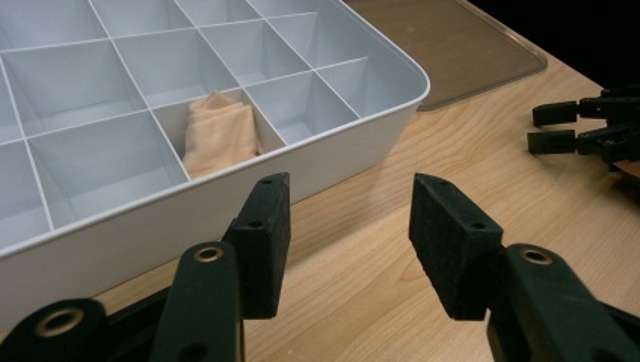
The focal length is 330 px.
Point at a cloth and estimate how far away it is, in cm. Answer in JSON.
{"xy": [219, 131], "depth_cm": 20.7}
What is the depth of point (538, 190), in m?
0.310
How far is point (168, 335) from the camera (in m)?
0.048
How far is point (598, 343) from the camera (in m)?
0.047
